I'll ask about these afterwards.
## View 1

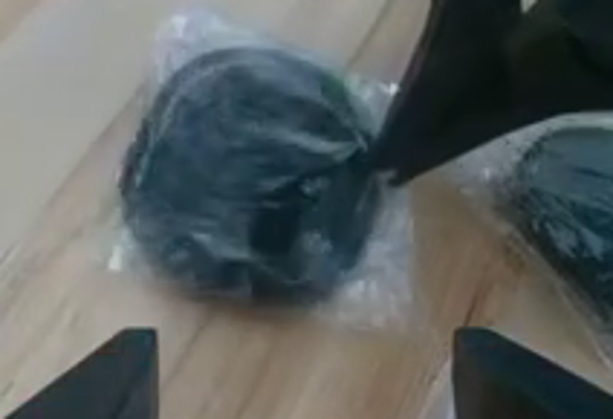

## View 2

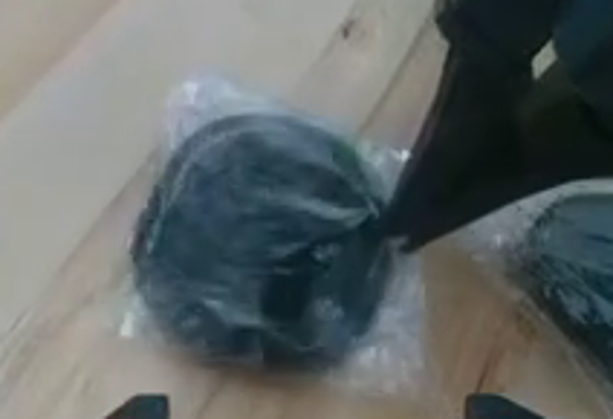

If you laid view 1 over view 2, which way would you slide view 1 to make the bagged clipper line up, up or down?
Down

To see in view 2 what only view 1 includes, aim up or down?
Down

